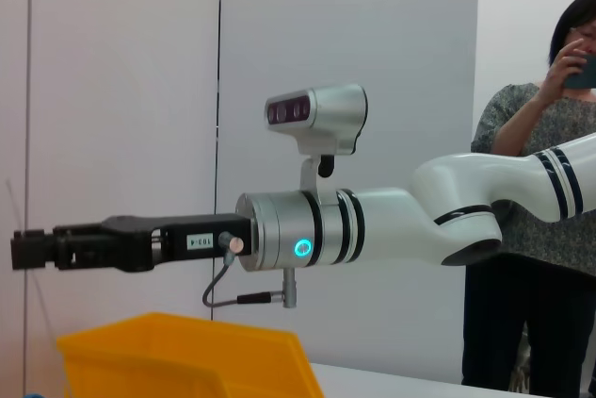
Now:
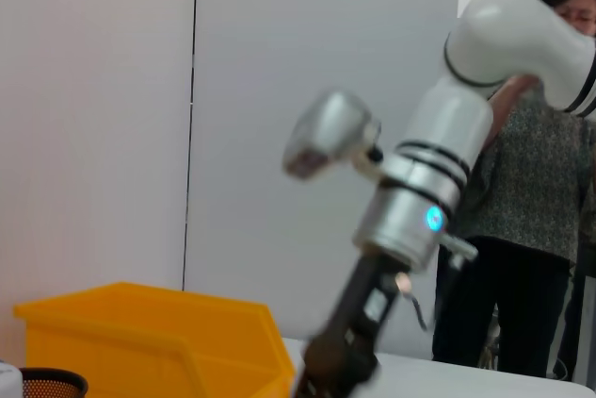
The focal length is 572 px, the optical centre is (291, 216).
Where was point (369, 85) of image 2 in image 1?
[390, 111]
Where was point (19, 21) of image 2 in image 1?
[54, 66]
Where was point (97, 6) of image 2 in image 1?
[126, 47]
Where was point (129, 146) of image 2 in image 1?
[158, 178]
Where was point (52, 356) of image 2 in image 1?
[89, 387]
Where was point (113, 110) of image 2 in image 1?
[143, 145]
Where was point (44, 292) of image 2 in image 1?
[80, 324]
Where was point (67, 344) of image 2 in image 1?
[104, 376]
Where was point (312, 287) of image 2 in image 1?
[339, 311]
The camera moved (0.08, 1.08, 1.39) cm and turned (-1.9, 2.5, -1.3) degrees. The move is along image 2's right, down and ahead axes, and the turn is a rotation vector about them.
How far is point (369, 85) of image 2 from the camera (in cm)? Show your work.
In image 1: (390, 111)
Lens distortion: small
With the camera's turn undone = (390, 111) rotated by (1.9, -2.5, 1.3) degrees = (368, 94)
Disparity in y = 94 - 85 = 9 px, too small to triangulate
Estimated depth: about 86.0 cm
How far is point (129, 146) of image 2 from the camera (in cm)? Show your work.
In image 1: (158, 178)
Lens distortion: small
With the camera's turn undone = (158, 178) rotated by (1.9, -2.5, 1.3) degrees = (132, 155)
Disparity in y = 155 - 146 = 9 px, too small to triangulate
Estimated depth: about 77.1 cm
